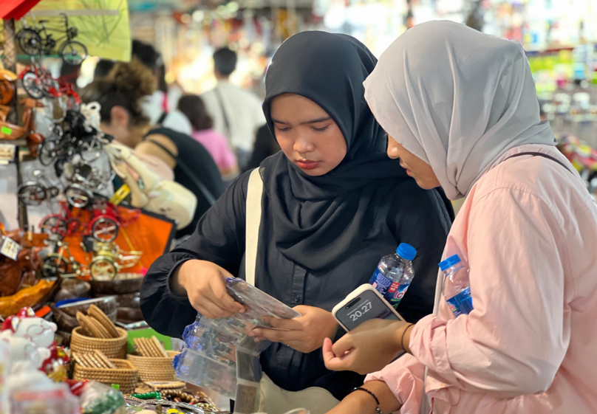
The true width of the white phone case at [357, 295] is 0.08 meters.
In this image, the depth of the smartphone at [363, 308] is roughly 1.58 meters.
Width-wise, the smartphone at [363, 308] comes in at 0.06 meters.
